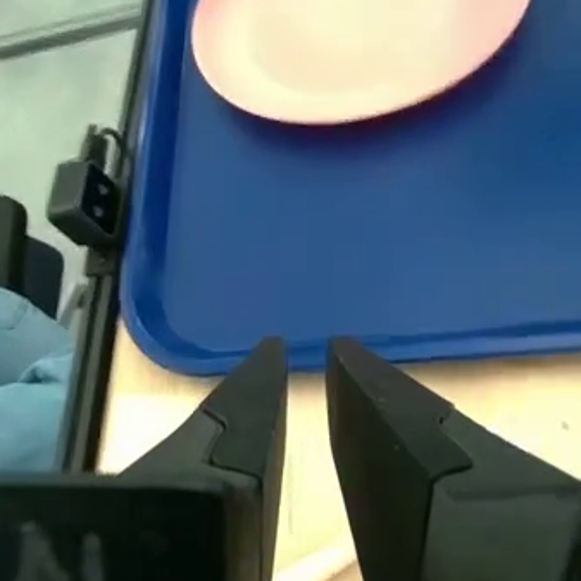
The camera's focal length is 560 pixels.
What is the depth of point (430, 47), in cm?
39.7
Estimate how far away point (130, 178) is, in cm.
41.9
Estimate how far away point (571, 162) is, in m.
0.334
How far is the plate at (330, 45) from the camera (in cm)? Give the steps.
Real size ≈ 23.4 cm
Edge pixels: (192, 46), (500, 46)
Apparent size = 500 - 192 = 308 px
Distance from the camera = focal length * real size / apparent size = 560 * 23.4 / 308 = 42.5 cm
